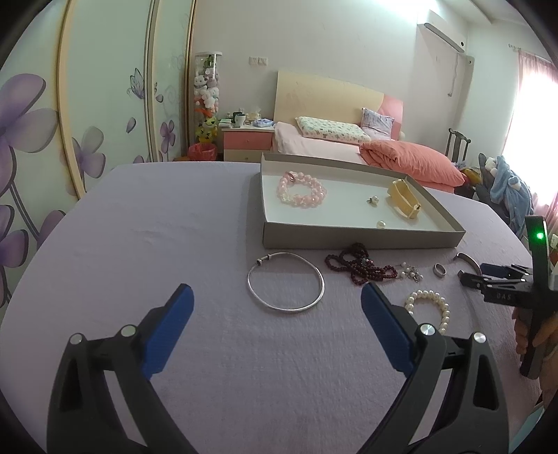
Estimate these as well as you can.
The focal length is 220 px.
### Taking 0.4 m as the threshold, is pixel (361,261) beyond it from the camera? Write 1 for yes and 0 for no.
0

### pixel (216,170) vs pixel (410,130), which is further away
pixel (410,130)

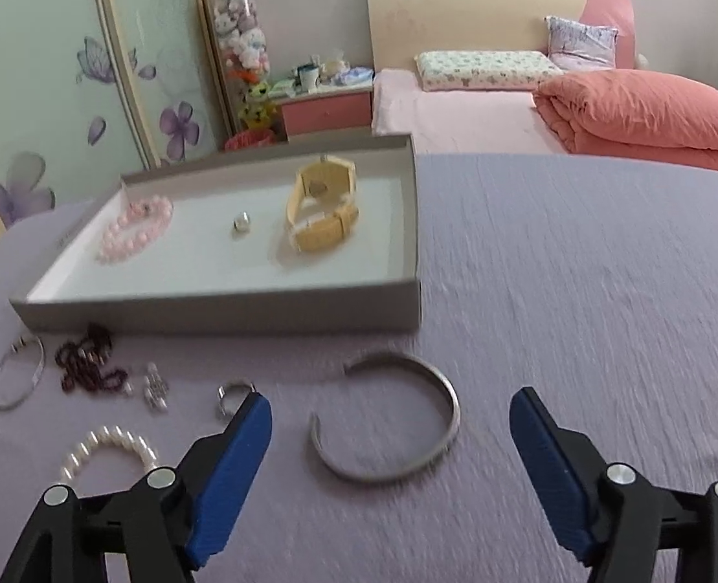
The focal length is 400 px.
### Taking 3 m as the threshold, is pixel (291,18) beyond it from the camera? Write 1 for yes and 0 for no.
0

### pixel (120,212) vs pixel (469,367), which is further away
pixel (120,212)

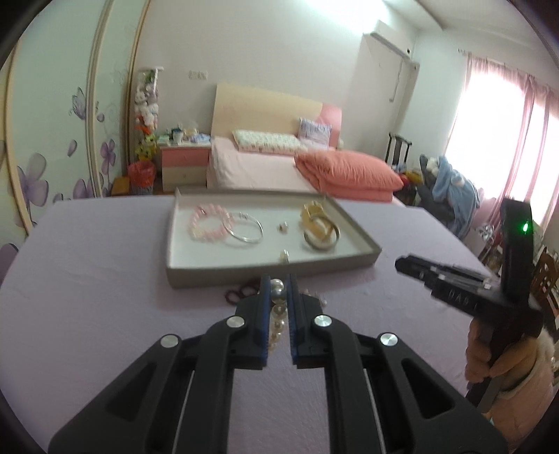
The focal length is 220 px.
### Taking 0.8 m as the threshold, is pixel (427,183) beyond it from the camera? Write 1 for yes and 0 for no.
1

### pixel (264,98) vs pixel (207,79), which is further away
pixel (264,98)

